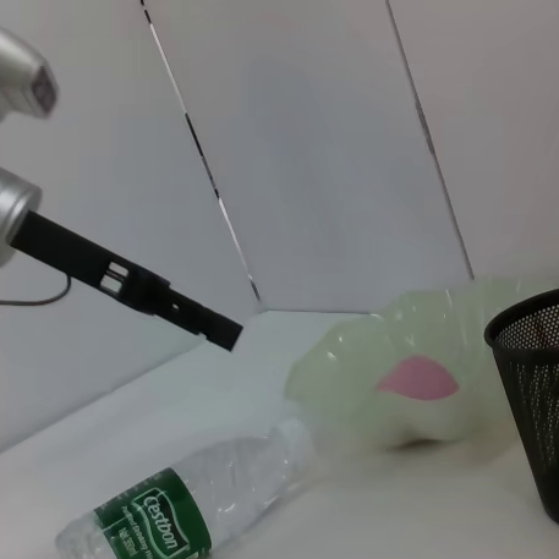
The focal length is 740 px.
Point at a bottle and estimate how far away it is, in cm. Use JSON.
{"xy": [143, 537], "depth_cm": 44.3}
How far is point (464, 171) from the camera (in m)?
0.644
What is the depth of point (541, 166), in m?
0.581
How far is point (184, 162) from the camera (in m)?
0.974
